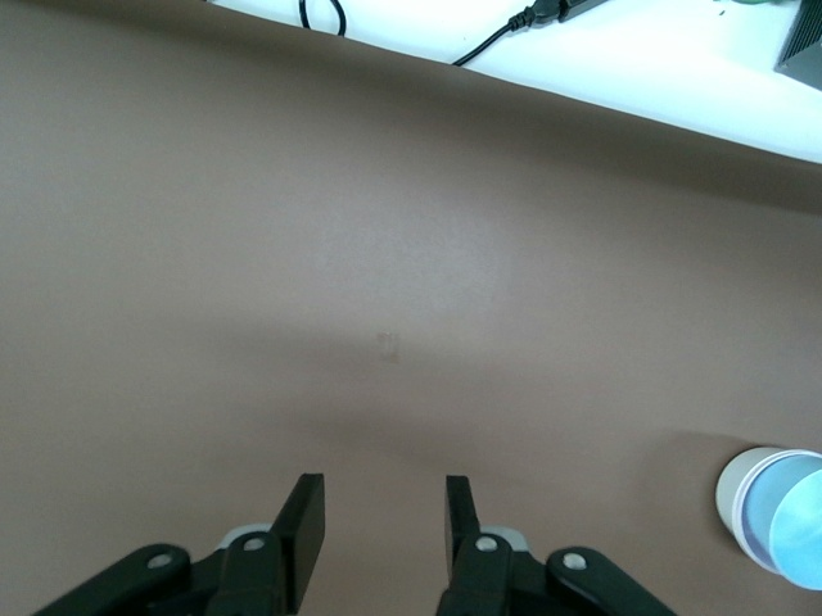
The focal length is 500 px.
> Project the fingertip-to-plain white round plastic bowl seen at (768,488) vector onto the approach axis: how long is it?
About 27.7 centimetres.
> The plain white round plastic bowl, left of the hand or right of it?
Right.
